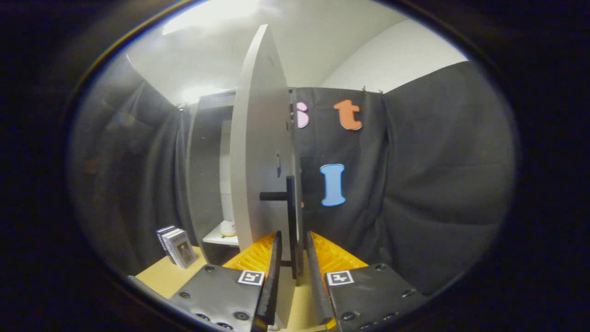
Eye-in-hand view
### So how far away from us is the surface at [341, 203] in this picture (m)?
The camera is 0.836 meters from the surface at [341, 203].

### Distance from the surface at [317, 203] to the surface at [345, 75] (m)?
Around 1.578 meters.

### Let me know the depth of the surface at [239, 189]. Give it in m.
That's 0.122 meters.

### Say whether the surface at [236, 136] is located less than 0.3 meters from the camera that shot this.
yes

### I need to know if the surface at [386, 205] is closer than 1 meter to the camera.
yes

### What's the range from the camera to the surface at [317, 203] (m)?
0.833 meters or so.

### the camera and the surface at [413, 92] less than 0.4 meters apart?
no

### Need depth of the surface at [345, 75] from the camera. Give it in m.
1.314 meters from the camera.

